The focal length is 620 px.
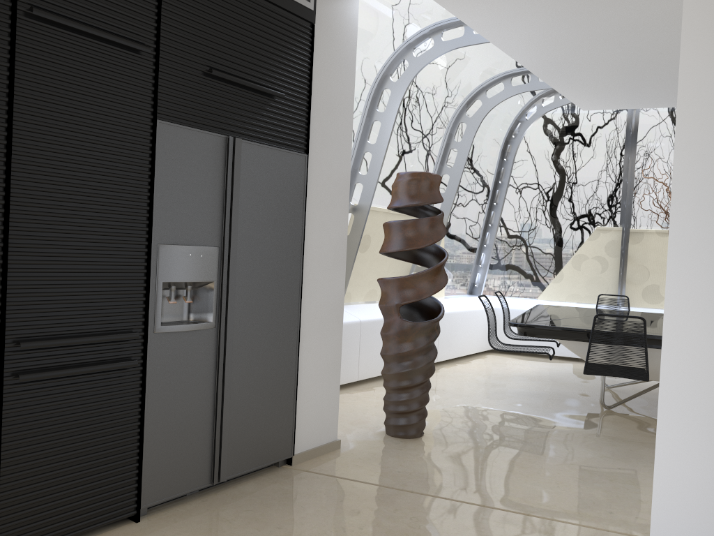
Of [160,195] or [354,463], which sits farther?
[354,463]

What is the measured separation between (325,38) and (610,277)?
232 inches

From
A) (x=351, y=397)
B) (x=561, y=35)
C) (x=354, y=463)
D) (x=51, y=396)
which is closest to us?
(x=51, y=396)

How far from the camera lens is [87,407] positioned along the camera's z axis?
2556 millimetres

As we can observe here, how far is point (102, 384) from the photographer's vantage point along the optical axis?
2.60 m

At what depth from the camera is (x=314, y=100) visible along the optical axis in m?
3.60

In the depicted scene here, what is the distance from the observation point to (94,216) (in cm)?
253

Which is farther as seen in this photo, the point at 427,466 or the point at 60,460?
the point at 427,466

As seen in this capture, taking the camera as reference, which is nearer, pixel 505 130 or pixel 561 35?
pixel 561 35

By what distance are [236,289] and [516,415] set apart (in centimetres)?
289

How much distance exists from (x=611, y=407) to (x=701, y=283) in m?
4.24

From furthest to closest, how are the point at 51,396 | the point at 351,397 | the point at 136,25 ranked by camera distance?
1. the point at 351,397
2. the point at 136,25
3. the point at 51,396

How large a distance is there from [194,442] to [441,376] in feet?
12.8

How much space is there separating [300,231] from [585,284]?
5834 mm

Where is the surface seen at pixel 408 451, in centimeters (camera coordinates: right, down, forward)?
(33, 118, 396)

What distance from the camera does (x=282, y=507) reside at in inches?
119

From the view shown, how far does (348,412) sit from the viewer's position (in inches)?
192

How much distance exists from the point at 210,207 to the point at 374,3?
2.65 m

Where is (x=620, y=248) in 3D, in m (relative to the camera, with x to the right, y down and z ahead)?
(3.42, -0.25, 8.01)

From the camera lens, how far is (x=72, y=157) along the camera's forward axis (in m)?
2.45

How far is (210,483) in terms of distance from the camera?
3.09 metres

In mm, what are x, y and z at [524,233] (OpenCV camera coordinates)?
(2289, -471, 8440)

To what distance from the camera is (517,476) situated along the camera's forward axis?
361 cm
